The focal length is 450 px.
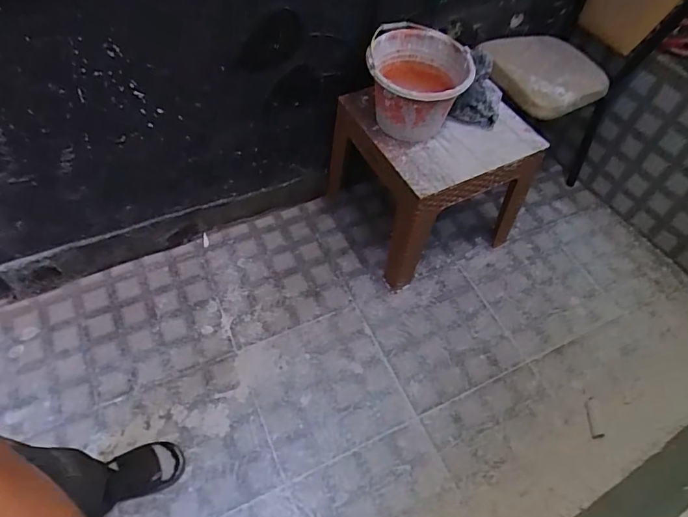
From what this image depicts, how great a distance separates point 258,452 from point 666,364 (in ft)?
3.83

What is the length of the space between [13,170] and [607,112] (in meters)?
1.62

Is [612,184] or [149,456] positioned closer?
[149,456]

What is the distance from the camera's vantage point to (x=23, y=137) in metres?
1.01

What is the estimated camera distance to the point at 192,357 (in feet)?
4.27

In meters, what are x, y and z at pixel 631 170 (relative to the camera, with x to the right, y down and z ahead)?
(0.929, -0.284, 1.462)

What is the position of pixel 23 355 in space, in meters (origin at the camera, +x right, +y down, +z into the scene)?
(-0.895, 0.271, 1.264)

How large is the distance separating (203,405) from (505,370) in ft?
2.81

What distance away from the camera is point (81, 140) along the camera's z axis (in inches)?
42.09

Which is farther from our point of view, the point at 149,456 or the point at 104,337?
the point at 104,337

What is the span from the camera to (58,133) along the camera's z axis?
3.387ft

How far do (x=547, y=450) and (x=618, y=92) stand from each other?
40.45 inches

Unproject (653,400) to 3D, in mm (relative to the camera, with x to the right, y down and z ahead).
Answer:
(846, 386, 1237)

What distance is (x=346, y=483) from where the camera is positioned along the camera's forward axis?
3.782 ft

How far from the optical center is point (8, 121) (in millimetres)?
963

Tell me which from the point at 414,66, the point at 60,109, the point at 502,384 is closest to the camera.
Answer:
the point at 60,109

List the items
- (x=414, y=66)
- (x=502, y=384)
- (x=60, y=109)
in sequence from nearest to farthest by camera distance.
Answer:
(x=60, y=109) → (x=414, y=66) → (x=502, y=384)

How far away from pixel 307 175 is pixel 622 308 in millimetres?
1074

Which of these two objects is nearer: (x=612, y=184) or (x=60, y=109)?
(x=60, y=109)

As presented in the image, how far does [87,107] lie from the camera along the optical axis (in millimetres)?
1011

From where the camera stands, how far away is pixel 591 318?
1381 millimetres

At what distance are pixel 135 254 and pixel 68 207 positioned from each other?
0.26 metres

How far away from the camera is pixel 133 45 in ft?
3.07
